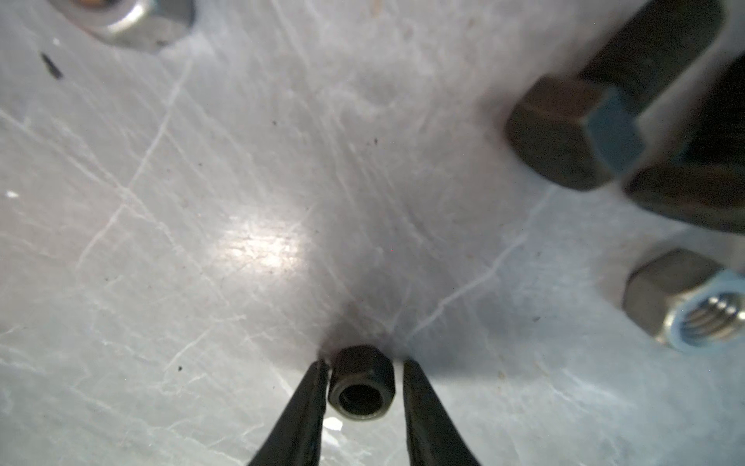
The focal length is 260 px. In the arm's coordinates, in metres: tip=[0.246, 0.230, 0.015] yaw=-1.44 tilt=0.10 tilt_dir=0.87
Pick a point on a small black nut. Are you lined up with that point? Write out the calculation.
Small black nut: pixel (361, 387)
Spot straight below the gripper: (361, 375)
Error right in the image ≈ 0.000 m
Error up in the image ≈ -0.001 m
Image right, in the arm's axes = (cos(yaw), sin(yaw)) = (cos(-1.44), sin(-1.44)) = (0.130, -0.991)
Image up, in the arm's axes = (-sin(yaw), cos(yaw)) = (0.991, 0.130)
Move = error right · image right + error up · image up = 0.000 · (0.130, -0.991) + (-0.001) · (0.991, 0.130) = (-0.001, 0.000) m
New position = tip + move = (0.246, 0.230) + (-0.001, 0.000) = (0.245, 0.230) m
Length of the move = √((-0.001)² + 0.000²) = 0.001 m
Lined up (within 0.02 m)? 0.001 < 0.02, so yes
